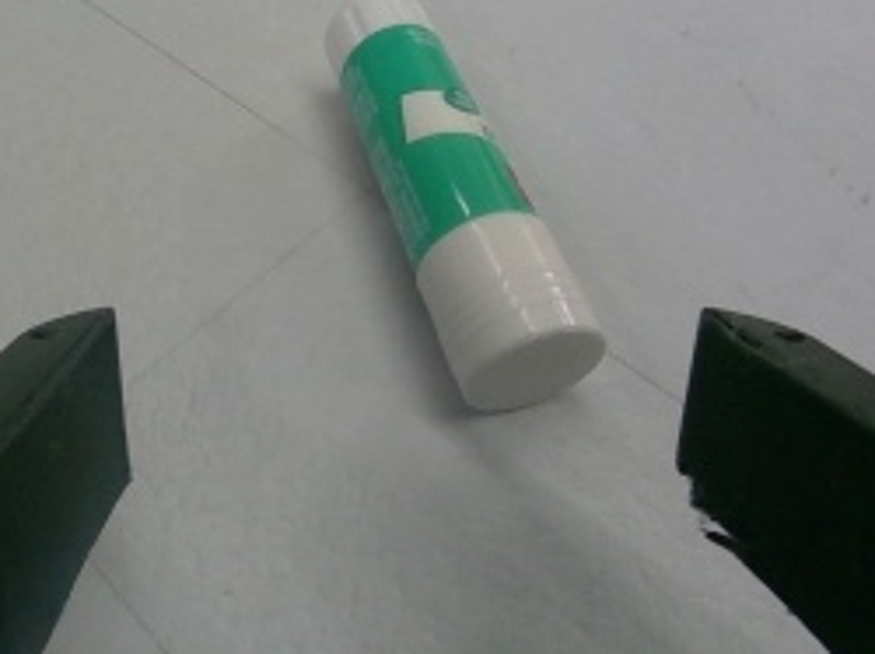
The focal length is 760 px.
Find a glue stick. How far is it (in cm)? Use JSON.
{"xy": [498, 285], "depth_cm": 12.5}
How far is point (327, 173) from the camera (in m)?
0.174
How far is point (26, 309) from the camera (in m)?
0.156
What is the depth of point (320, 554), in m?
0.127
